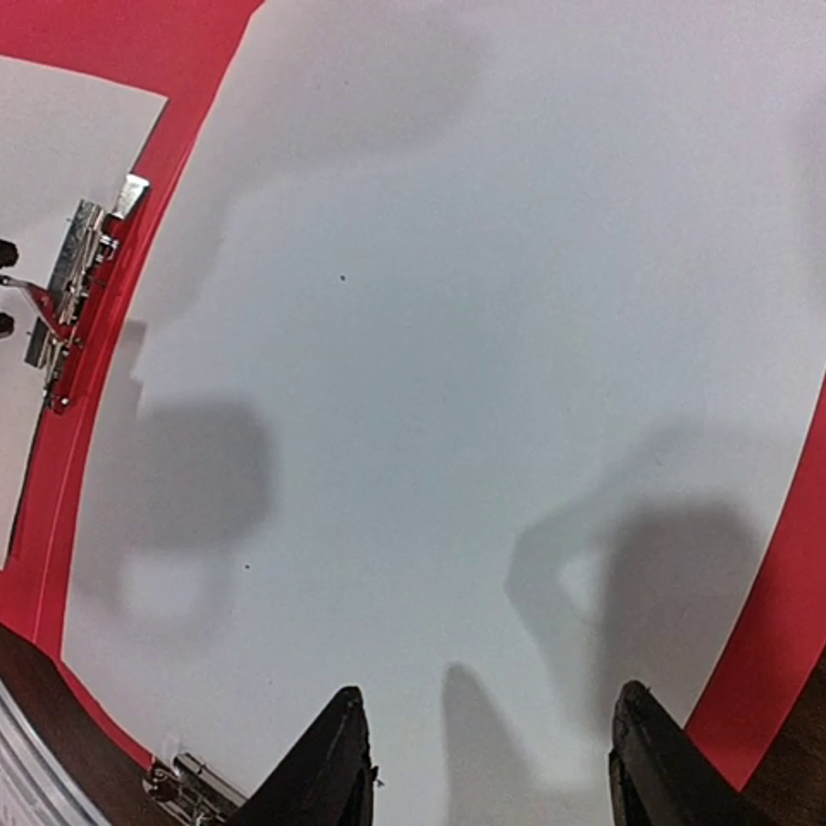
range to the red folder at column 172, row 47 from gripper tips: 263 mm
range to the white sheet at column 467, row 377 from gripper tips: 81 mm
